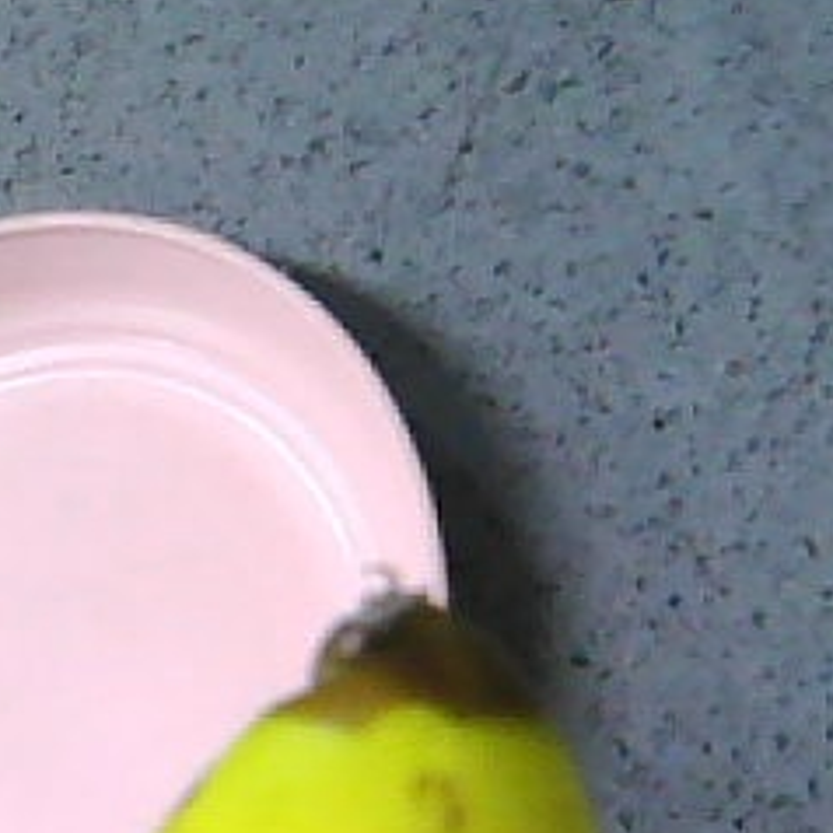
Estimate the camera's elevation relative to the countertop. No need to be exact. Approximately 25 cm
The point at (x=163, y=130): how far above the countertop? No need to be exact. Approximately 0 cm
